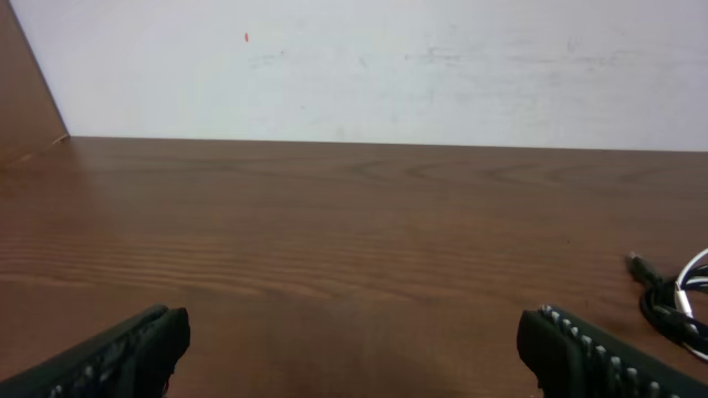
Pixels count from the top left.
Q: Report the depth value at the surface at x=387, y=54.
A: 0.545 m
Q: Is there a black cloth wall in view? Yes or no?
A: no
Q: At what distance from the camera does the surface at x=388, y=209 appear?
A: 0.443 m
